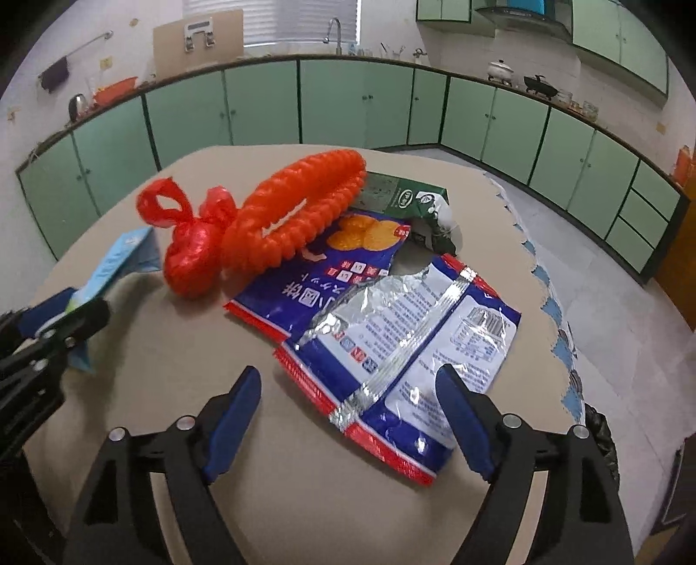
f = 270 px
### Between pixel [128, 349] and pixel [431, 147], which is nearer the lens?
pixel [128, 349]

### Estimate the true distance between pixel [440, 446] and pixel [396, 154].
roughly 15.1 inches

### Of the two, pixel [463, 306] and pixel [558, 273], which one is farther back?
pixel [558, 273]

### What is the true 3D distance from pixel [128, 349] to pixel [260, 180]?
roughly 9.5 inches

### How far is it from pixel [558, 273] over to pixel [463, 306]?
roughly 49.4 inches

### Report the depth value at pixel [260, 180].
roughly 11.5 inches

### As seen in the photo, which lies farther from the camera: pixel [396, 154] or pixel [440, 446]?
pixel [396, 154]

